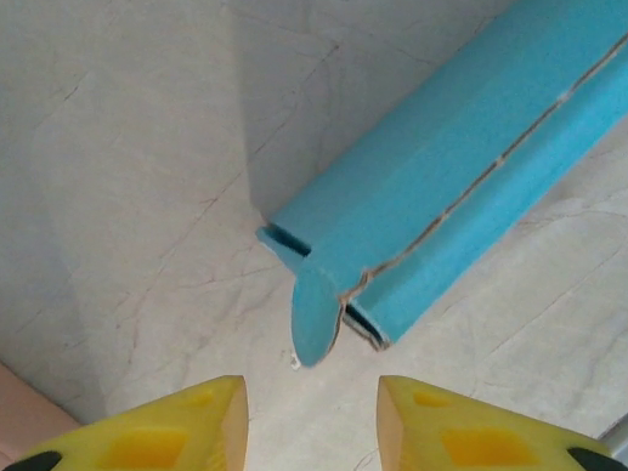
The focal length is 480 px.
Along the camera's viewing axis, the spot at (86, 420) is 23.1 cm out.
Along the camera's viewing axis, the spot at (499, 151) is 11.3 cm out.
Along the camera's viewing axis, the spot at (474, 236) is 11.1 cm out.
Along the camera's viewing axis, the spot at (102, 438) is 6.8 cm out.
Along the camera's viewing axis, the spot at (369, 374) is 25.8 cm out.
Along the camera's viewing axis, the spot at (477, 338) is 26.9 cm out.
